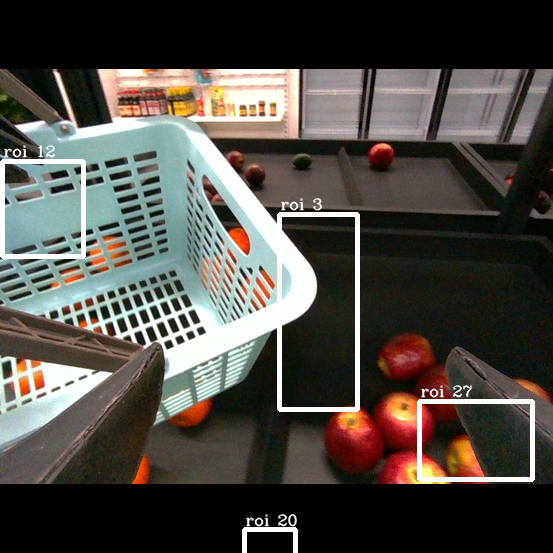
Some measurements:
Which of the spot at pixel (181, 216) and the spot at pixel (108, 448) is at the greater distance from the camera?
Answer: The spot at pixel (181, 216)
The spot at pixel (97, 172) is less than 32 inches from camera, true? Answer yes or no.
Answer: Yes
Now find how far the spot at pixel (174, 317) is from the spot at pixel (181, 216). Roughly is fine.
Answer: Roughly 5 inches
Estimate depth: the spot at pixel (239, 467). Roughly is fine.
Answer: Roughly 18 inches
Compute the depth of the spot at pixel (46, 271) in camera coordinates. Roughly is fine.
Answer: Roughly 16 inches
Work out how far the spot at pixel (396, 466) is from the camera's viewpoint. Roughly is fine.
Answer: Roughly 15 inches
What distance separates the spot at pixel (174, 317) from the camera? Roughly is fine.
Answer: Roughly 17 inches
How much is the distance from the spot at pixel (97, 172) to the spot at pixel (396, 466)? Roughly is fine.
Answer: Roughly 18 inches
